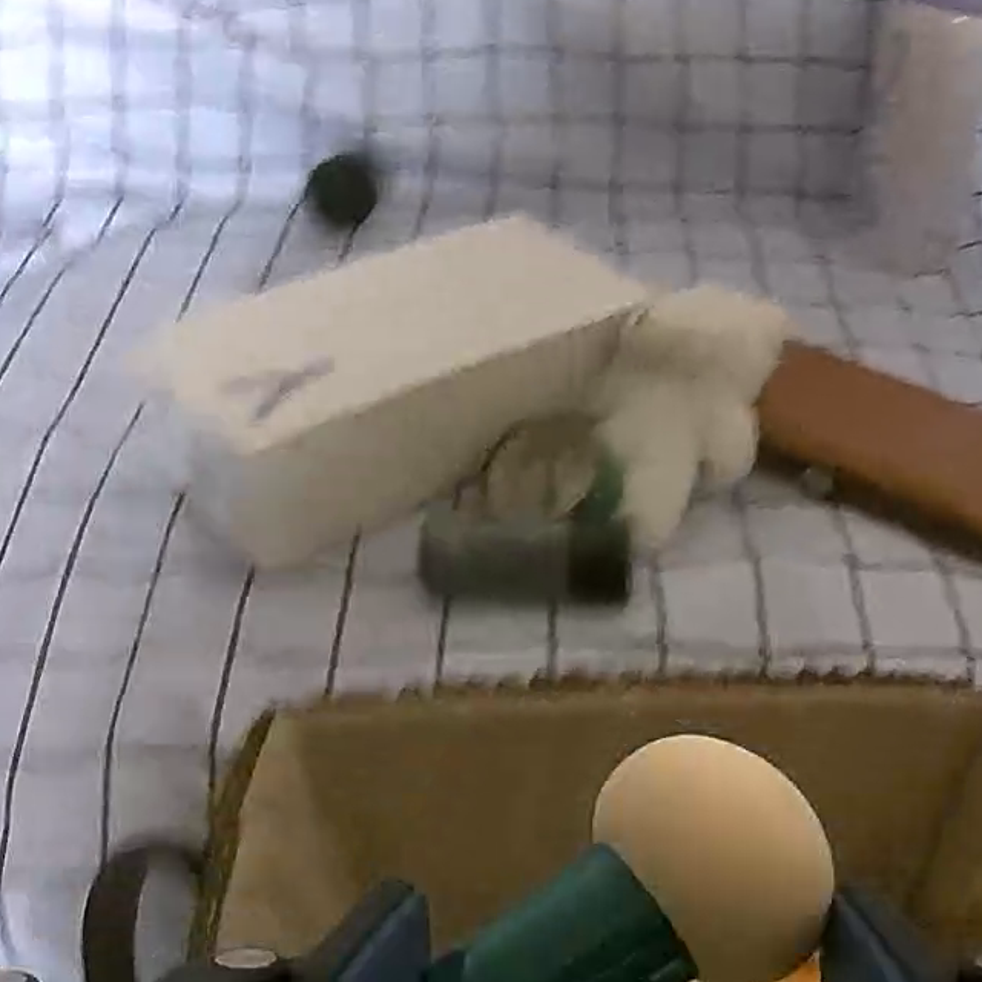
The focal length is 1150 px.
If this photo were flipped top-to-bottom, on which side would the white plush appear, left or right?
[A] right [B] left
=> [A]
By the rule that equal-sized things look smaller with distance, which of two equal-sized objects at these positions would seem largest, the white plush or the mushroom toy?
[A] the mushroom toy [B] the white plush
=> [A]
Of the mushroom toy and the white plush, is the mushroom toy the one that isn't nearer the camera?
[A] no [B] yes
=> [A]
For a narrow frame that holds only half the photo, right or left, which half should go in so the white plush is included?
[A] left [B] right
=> [B]
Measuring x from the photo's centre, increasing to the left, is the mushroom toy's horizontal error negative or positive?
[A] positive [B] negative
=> [B]
